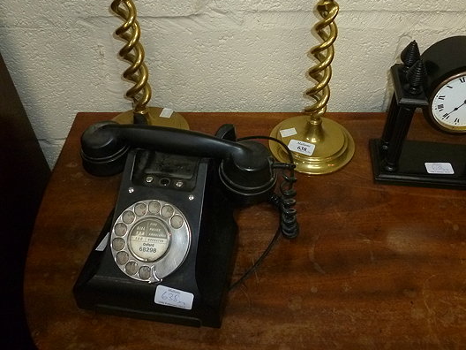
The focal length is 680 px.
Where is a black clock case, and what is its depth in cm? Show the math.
Pixel: (431, 151)
Edge pixels: (424, 185), (459, 36)
Apparent size = sqrt((459 - 424)^2 + (185 - 36)^2) = 153 px
Real size: about 19.0 cm
Distance from the camera = focal length * real size / apparent size = 680 * 19.0 / 153 = 84.4 cm
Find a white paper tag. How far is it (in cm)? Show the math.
Pixel: (174, 297)
Edge pixels: (155, 292), (191, 301)
Apparent size = sqrt((191 - 155)^2 + (301 - 292)^2) = 37 px
Real size: about 3.7 cm
Distance from the camera = focal length * real size / apparent size = 680 * 3.7 / 37 = 68.0 cm
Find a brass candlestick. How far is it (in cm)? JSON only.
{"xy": [311, 126], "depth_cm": 87.0}
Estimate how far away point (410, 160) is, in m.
0.87
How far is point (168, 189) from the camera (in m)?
0.70
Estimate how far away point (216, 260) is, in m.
0.71
